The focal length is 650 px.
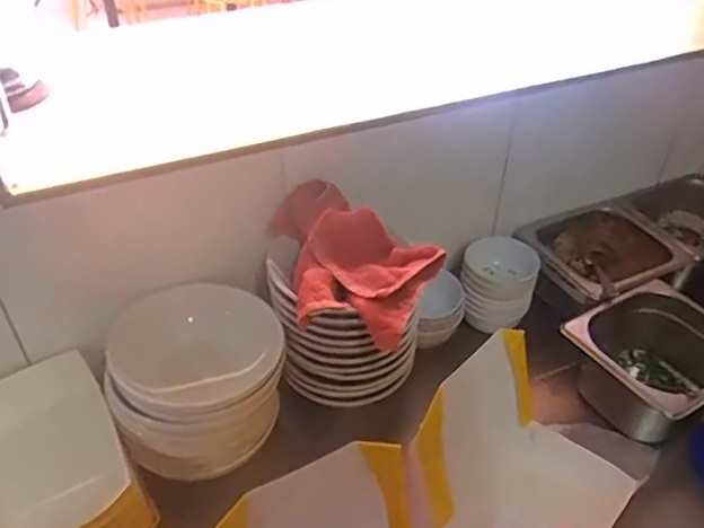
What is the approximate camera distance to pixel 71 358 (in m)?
0.705

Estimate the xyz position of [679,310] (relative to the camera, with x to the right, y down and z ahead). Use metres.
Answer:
(0.391, 0.056, 0.776)

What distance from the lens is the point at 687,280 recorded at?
2.788 ft

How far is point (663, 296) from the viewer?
78.3cm

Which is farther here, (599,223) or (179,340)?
(599,223)

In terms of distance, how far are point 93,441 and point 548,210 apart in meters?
0.759

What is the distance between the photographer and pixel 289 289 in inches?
25.54

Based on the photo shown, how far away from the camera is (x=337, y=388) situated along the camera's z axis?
2.329ft

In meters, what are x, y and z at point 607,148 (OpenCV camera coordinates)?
(0.379, -0.171, 0.963)

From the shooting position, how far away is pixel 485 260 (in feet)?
2.789

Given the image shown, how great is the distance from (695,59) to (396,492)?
66.3 centimetres

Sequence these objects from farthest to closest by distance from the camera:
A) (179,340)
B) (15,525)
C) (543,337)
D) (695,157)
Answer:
(695,157) → (543,337) → (179,340) → (15,525)

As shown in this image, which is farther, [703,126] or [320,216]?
[703,126]

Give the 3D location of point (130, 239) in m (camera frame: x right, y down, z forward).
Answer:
(-0.225, -0.025, 0.660)

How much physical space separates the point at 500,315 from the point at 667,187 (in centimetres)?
34.9

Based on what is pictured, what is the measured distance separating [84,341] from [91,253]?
11.4 cm

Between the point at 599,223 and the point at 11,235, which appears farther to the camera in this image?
the point at 599,223

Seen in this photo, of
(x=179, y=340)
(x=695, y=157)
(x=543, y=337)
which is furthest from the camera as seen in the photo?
(x=695, y=157)

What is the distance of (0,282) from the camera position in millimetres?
625

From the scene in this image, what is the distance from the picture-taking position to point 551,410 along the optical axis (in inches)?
31.68

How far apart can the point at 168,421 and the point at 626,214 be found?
0.672 meters

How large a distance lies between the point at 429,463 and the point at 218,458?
0.705ft

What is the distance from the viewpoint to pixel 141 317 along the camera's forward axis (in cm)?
67.2
